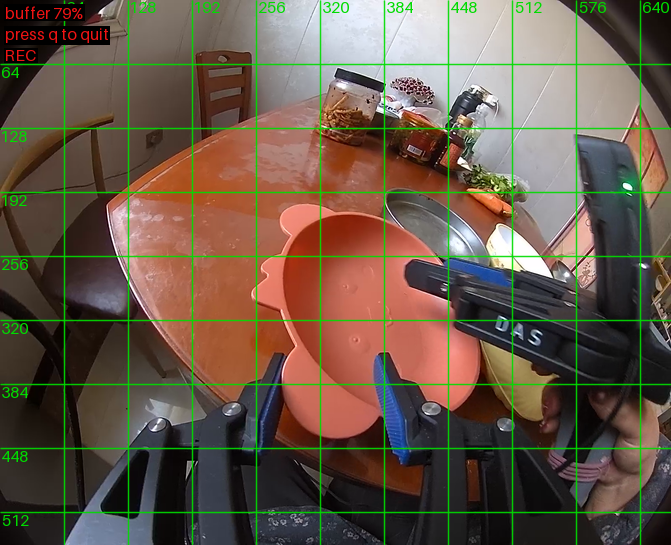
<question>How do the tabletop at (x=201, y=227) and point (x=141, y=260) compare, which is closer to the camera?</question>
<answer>Point (x=141, y=260).</answer>
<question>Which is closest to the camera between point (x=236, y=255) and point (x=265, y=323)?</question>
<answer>Point (x=265, y=323).</answer>
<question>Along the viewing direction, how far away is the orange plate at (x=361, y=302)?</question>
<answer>172 millimeters.</answer>
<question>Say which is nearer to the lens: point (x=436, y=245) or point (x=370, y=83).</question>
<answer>Point (x=436, y=245).</answer>
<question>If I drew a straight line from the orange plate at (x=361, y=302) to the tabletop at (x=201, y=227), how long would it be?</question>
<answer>135 millimeters.</answer>
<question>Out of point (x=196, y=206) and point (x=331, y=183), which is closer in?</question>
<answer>Point (x=196, y=206).</answer>
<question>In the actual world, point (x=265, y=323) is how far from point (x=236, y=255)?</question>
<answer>59 millimeters.</answer>
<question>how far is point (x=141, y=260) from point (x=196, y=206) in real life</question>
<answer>74 millimeters.</answer>
